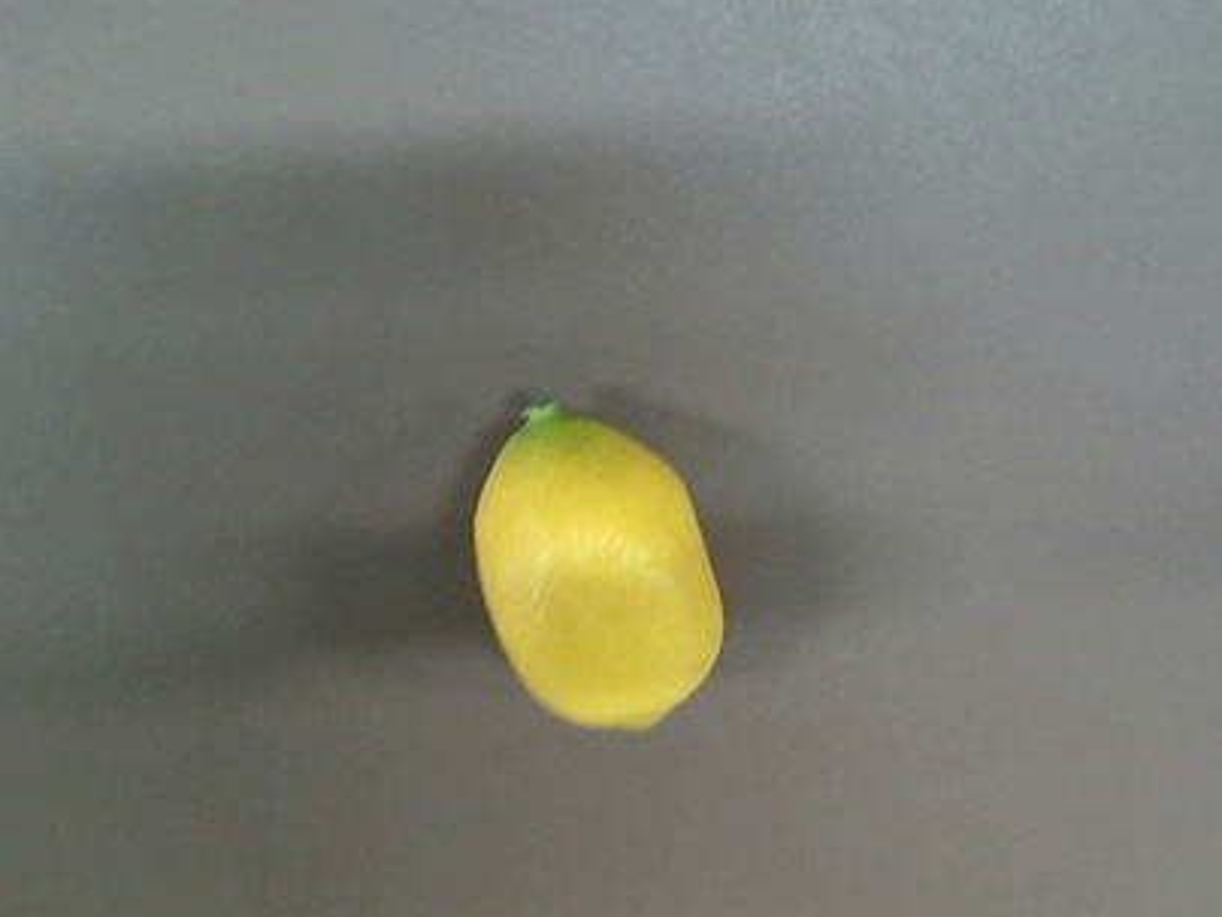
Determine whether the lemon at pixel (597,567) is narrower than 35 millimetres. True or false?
false
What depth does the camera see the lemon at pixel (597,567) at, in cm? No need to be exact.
29 centimetres
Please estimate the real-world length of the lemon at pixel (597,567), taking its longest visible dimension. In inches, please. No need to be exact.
4 inches
